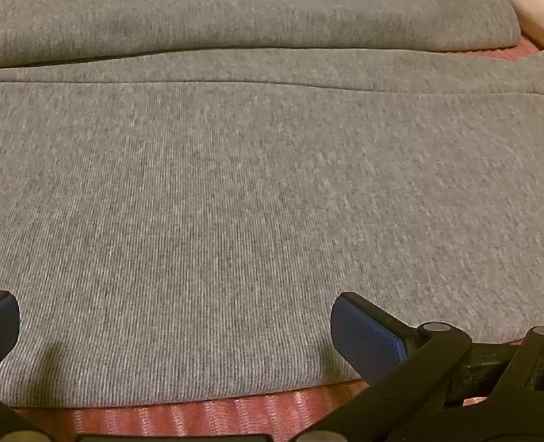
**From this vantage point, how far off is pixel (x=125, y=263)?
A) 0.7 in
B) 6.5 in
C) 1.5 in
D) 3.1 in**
B)

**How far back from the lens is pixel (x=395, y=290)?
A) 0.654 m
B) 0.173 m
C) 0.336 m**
B)

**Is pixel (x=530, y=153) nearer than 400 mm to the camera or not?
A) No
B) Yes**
B)

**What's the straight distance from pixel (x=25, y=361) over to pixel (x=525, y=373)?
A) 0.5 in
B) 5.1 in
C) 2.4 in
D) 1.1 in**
B)

